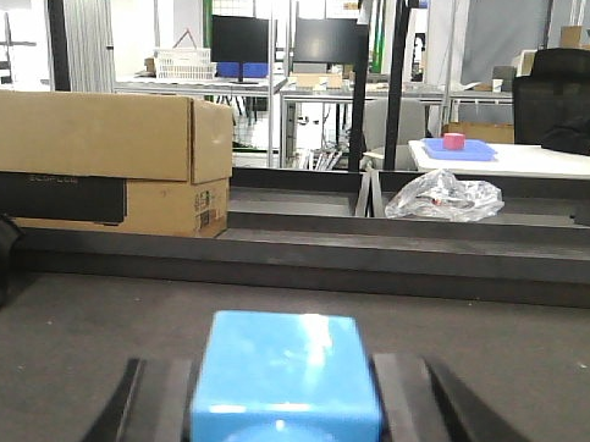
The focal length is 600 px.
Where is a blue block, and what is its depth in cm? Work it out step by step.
Position in the image: (286, 408)
Edges: (191, 430), (379, 430)
Size in the image = 379 - 191 = 188 px
True size ≈ 2.8 cm
Distance from the camera = focal length × true size / size in the image = 600 × 2.8 / 188 = 8.9 cm
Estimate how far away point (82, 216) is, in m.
0.973
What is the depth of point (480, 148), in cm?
215.1
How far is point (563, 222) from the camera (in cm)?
149.3
